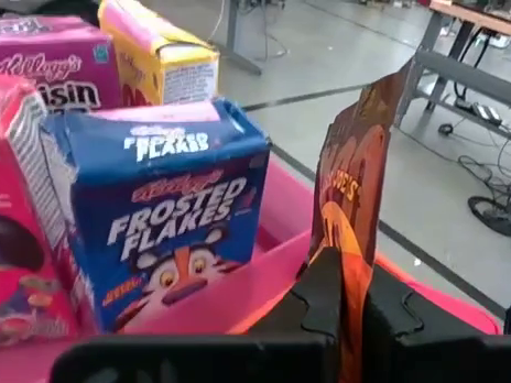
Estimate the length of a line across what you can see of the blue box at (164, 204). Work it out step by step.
Real size ≈ 6.9 cm
Endpoints: (69, 226), (264, 183)
Apparent size = √((264 - 69)² + (226 - 183)²) = 200 px
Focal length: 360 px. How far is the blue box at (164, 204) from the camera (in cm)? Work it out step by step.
Depth = focal length · real size / apparent size = 360 · 6.9 / 200 = 12.4 cm
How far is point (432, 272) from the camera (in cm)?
145.0
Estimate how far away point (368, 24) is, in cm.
480.3
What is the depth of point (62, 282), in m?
0.157
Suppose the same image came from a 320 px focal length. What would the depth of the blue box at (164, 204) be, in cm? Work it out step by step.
Depth = focal length · real size / apparent size = 320 · 6.9 / 200 = 11.0 cm
